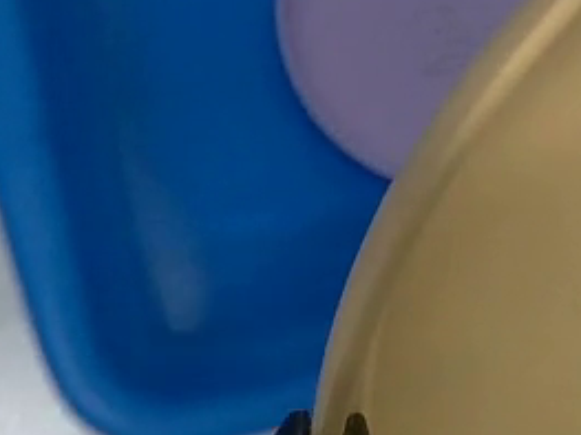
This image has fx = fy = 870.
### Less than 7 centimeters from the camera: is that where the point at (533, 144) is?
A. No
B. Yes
A.

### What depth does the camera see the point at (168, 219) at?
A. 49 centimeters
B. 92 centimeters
A.

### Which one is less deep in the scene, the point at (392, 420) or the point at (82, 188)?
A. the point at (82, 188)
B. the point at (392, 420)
B.

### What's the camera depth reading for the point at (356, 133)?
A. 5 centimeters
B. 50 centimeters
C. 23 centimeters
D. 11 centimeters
B.

